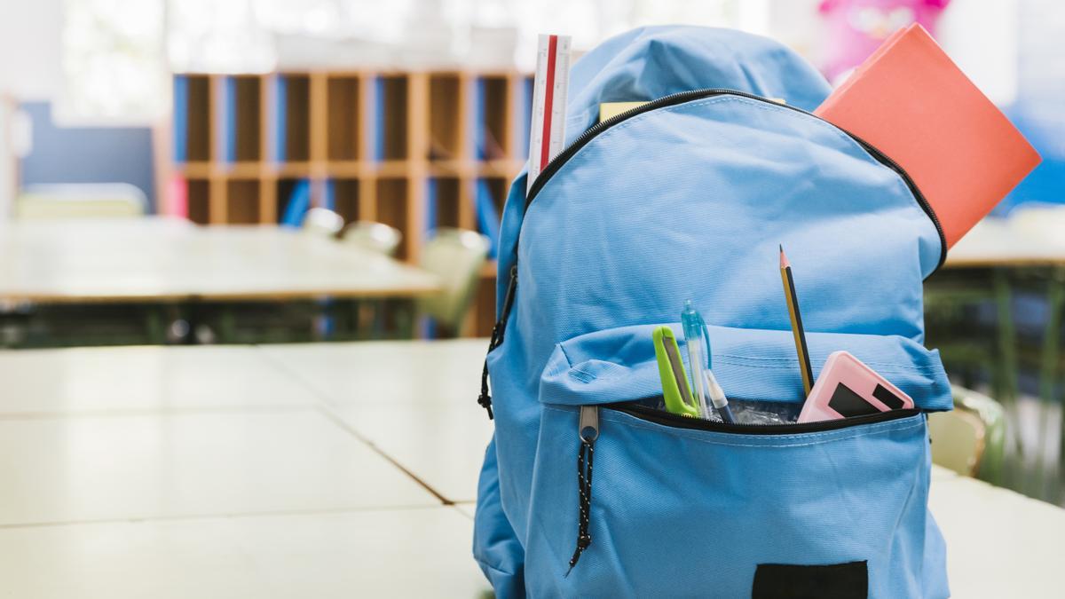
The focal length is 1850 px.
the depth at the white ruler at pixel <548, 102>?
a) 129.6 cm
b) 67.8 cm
a)
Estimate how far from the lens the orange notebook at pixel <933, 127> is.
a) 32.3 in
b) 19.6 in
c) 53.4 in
c)
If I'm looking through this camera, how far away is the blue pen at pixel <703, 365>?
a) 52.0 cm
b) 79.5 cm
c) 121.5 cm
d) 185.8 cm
c)
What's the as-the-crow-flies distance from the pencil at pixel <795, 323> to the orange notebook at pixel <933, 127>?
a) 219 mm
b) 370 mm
a)
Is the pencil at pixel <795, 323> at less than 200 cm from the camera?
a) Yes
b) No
a)
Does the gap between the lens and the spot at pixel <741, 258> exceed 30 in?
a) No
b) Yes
b)
